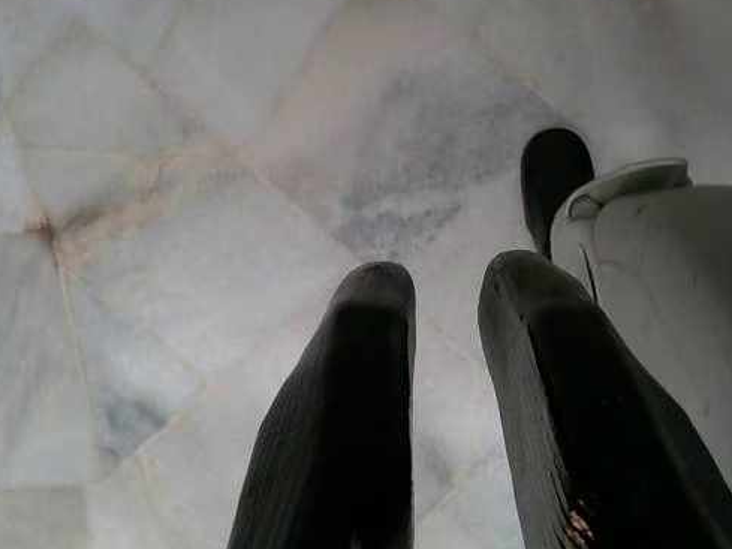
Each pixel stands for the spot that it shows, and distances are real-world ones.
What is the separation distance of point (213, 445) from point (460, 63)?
511 millimetres

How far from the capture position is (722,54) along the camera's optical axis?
0.547 m

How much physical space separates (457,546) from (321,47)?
56.3 centimetres

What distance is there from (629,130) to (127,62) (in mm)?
537

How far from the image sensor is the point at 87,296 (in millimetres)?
732

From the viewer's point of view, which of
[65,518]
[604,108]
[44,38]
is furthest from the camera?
[65,518]

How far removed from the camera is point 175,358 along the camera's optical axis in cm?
72.4

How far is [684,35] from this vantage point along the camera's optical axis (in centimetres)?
55.0

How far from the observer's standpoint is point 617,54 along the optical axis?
0.567 meters

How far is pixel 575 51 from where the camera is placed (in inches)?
22.61

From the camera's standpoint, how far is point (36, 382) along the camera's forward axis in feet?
2.507

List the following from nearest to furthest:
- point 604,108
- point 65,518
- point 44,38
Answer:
1. point 604,108
2. point 44,38
3. point 65,518

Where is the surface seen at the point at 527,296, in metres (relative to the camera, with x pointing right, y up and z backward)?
(0.020, -0.003, -0.076)

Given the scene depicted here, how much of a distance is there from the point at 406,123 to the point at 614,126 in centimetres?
20.8

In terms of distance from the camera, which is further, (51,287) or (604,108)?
(51,287)

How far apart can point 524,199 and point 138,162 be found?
0.423 meters

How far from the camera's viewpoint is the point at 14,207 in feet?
2.383

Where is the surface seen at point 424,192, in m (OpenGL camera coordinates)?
(0.061, 0.086, -0.629)

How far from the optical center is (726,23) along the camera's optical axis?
54.0 cm

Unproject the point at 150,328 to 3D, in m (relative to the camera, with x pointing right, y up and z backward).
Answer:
(-0.248, -0.061, -0.723)

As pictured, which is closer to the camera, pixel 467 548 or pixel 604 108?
pixel 604 108

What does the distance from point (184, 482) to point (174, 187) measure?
34.9 cm

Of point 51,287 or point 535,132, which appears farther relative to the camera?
point 51,287
